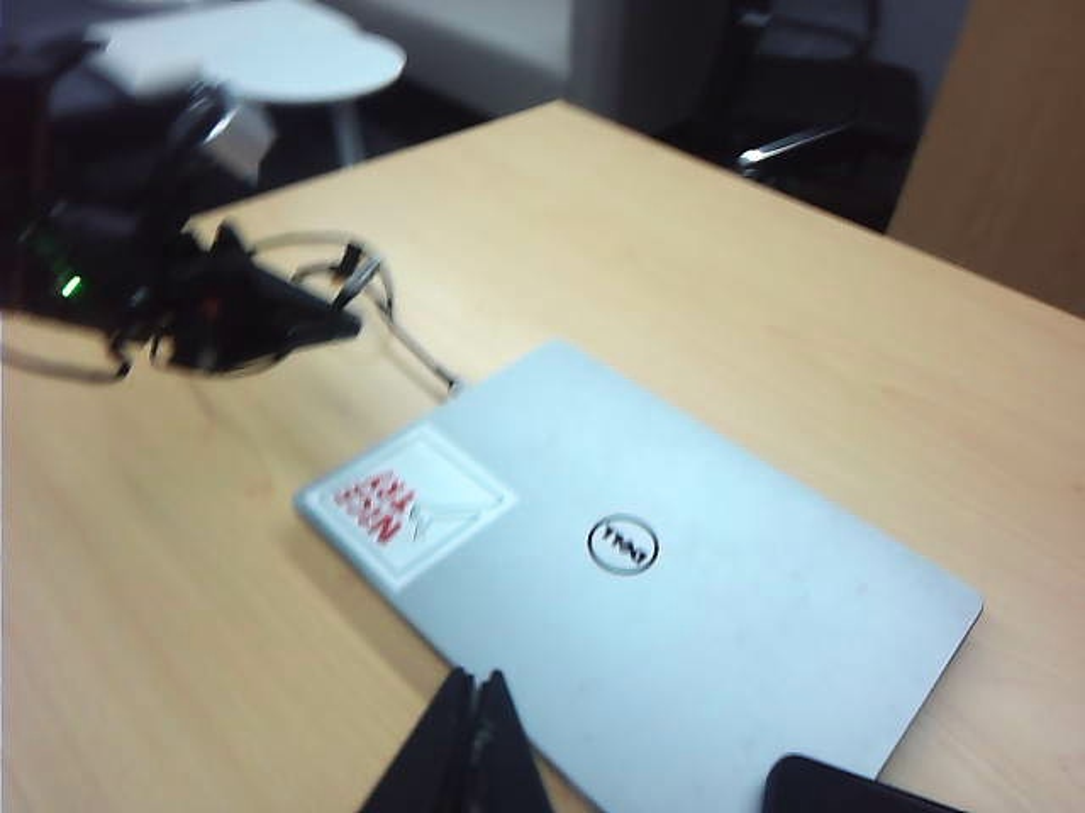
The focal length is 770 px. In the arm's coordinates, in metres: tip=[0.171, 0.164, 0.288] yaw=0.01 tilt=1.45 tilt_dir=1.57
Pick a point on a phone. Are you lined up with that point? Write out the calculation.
Phone: pixel (848, 788)
Spot straight below the gripper: below the picture
Gap right in the picture ≈ 0.154 m
Gap up in the picture ≈ 0.106 m
Picture right, in the arm's axes = (cos(yaw), sin(yaw)) = (cos(0.01), sin(0.01)) = (1.000, 0.010)
Picture up, in the arm's axes = (-sin(yaw), cos(yaw)) = (-0.010, 1.000)
Move = gap right * picture right + gap up * picture up = 0.154 * (1.000, 0.010) + 0.106 * (-0.010, 1.000) = (0.153, 0.108) m
New position = tip + move = (0.171, 0.164) + (0.153, 0.108) = (0.324, 0.272) m
Length of the move = sqrt(0.153^2 + 0.108^2) = 0.187 m
Lined up (within 0.02 m)? 0.187 >= 0.02, so no
